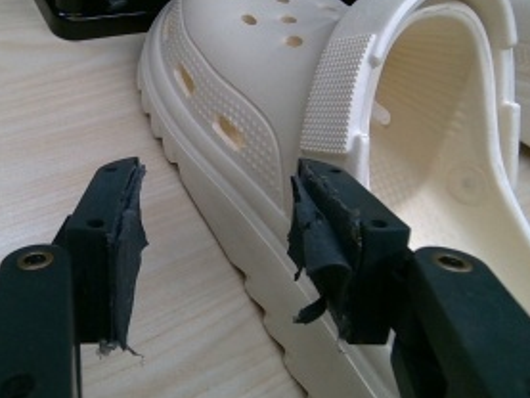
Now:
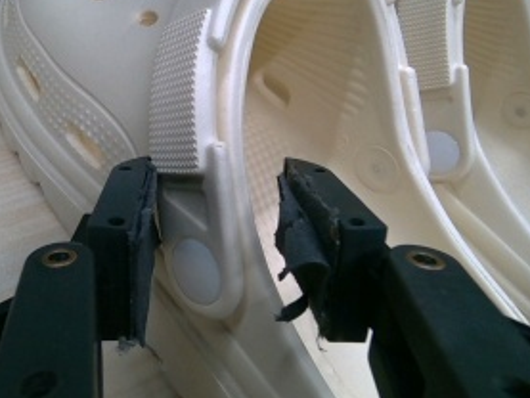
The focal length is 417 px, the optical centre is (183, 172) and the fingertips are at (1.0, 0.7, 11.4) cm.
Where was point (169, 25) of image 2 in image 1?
[331, 44]
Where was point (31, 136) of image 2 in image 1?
[179, 124]
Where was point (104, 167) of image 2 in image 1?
[243, 150]
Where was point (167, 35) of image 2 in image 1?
[330, 51]
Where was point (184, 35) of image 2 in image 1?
[348, 51]
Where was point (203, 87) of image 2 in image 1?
[360, 91]
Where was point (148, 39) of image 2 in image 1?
[295, 56]
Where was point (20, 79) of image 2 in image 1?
[175, 80]
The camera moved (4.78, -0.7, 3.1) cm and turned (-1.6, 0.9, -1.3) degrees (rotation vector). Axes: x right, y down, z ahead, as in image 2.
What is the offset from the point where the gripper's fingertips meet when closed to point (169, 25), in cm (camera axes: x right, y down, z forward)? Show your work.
In image 1: (331, 44)
Lens distortion: small
Corrected for the turn = (331, 44) rotated by (1.6, -0.9, 1.3) degrees = (328, 35)
Parallax in x = 328 - 169 = 159 px
Pixels from centre = 328 - 183 = 145 px
Depth = (focal length · move right - pixels from centre · move ahead) / parallax = (417 · 4.78 - 145 · 3.1) / 159 = (1993.26 - 449.5) / 159 = 1543.76 / 159 = 9.7 cm
Right of the camera = (x - centre x) · depth / focal length = (169 - 183) · 9.7 / 417 = -0.3 cm
Down from the camera = (y - centre y) · depth / focal length = (25 - 172) · 9.7 / 417 = -3.4 cm
From the fingertips = (right, down, depth) - fingertips = (-0.3, -3.4, 9.7) - (1.0, 0.7, 11.4) = (-1.3, -4.1, -1.7) cm
Between the fingers? no
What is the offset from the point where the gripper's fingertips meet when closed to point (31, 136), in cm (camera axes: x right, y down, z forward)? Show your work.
In image 1: (179, 124)
Lens distortion: small
Corrected for the turn = (179, 124) rotated by (1.6, -0.9, 1.3) degrees = (174, 112)
Parallax in x = 174 - 31 = 143 px
Pixels from centre = 174 - 183 = -9 px
Depth = (focal length · move right - pixels from centre · move ahead) / parallax = (417 · 4.78 - (-9) · 3.1) / 143 = (1993.26 - (-27.9)) / 143 = 2021.16 / 143 = 14.1 cm
Right of the camera = (x - centre x) · depth / focal length = (31 - 183) · 14.1 / 417 = -5.1 cm
Down from the camera = (y - centre y) · depth / focal length = (136 - 172) · 14.1 / 417 = -1.2 cm
From the fingertips = (right, down, depth) - fingertips = (-5.1, -1.2, 14.1) - (1.0, 0.7, 11.4) = (-6.1, -1.9, 2.7) cm
Between the fingers? no
